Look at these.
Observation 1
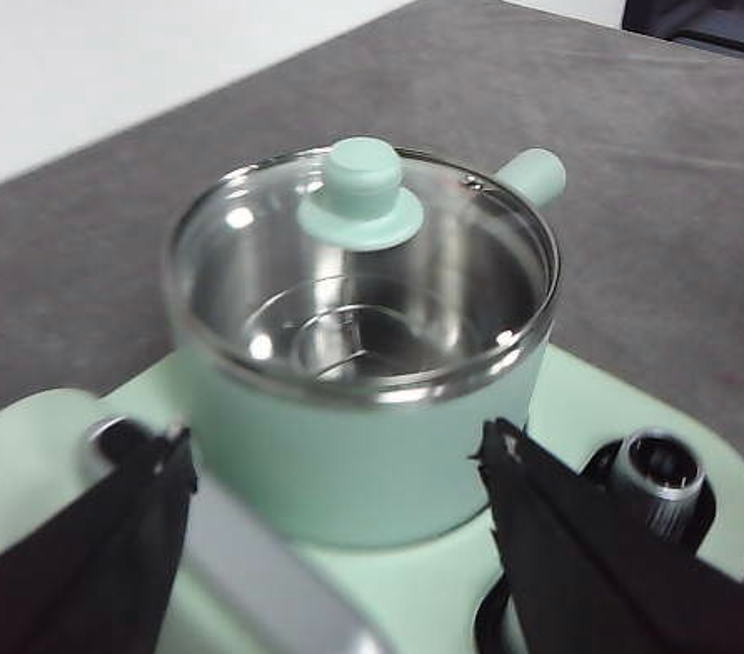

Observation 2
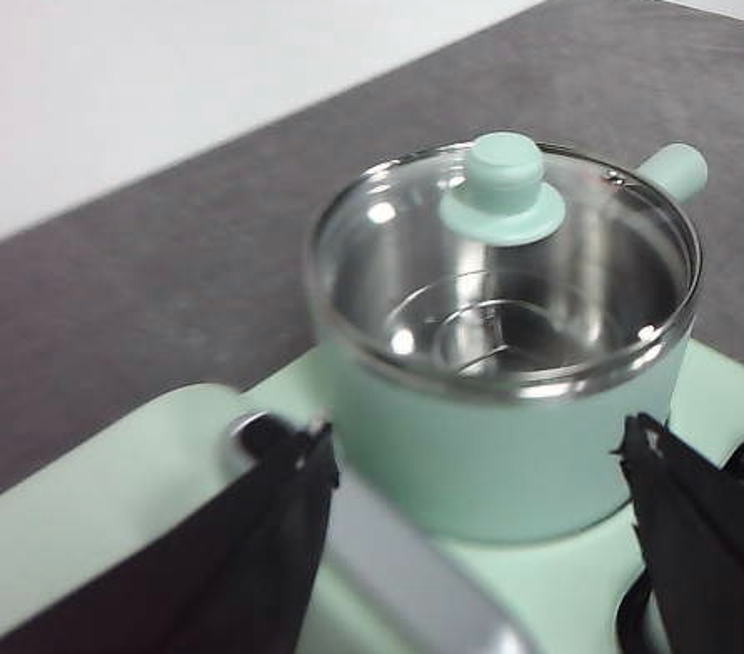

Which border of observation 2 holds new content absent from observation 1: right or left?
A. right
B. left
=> B
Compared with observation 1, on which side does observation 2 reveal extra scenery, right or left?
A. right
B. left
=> B
